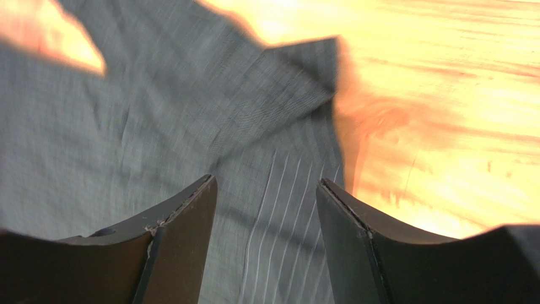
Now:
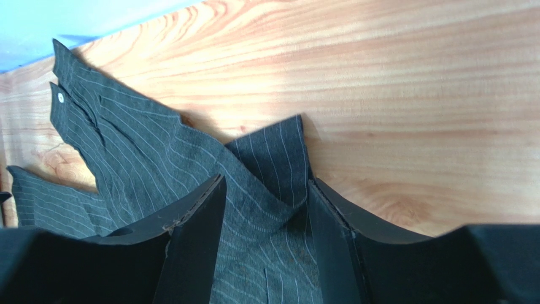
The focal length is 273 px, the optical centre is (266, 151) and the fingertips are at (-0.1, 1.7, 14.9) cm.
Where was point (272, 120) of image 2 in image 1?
[312, 36]
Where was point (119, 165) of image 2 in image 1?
[138, 50]
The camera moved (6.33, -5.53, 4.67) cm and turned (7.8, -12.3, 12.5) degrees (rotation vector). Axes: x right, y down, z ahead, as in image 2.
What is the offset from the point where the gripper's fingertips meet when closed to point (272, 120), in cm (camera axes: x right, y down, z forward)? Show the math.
Same point in image 1: (312, 36)
Lens distortion: small
With the camera's turn undone = (312, 36) rotated by (-7.8, 12.3, -12.5) degrees = (348, 59)
Shift in x = 348 − 272 = 76 px
Pixels from centre = 348 − 266 = 82 px
Depth = (focal length × move right − pixels from centre × move ahead) ÷ shift = (273 × 6.33 − 82 × 4.67) ÷ 76 = (1728.09 − 382.94) ÷ 76 = 1345.15 ÷ 76 = 17.7 cm
Right of the camera = (x − centre x) × depth ÷ focal length = (272 − 266) × 17.7 ÷ 273 = 0.4 cm
Down from the camera = (y − centre y) × depth ÷ focal length = (120 − 151) × 17.7 ÷ 273 = -2.0 cm
Offset = (right, down, depth) − fingertips = (0.4, -2.0, 17.7) − (-0.1, 1.7, 14.9) = (0.5, -3.7, 2.8) cm
If I closed now, would that point be between the fingertips? no
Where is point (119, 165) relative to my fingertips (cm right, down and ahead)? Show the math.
Same point in image 1: (138, 50)
Lens distortion: small
With the camera's turn undone = (138, 50) rotated by (-7.8, 12.3, -12.5) degrees = (194, 117)
Shift in x = 194 − 119 = 75 px
Pixels from centre = 194 − 266 = -72 px
Depth = (focal length × move right − pixels from centre × move ahead) ÷ shift = (273 × 6.33 − (-72) × 4.67) ÷ 75 = (1728.09 − (-336.24)) ÷ 75 = 2064.33 ÷ 75 = 27.5 cm
Right of the camera = (x − centre x) × depth ÷ focal length = (119 − 266) × 27.5 ÷ 273 = -14.8 cm
Down from the camera = (y − centre y) × depth ÷ focal length = (165 − 151) × 27.5 ÷ 273 = 1.4 cm
Offset = (right, down, depth) − fingertips = (-14.8, 1.4, 27.5) − (-0.1, 1.7, 14.9) = (-14.7, -0.3, 12.6) cm
If I closed now, would that point be between the fingertips? no
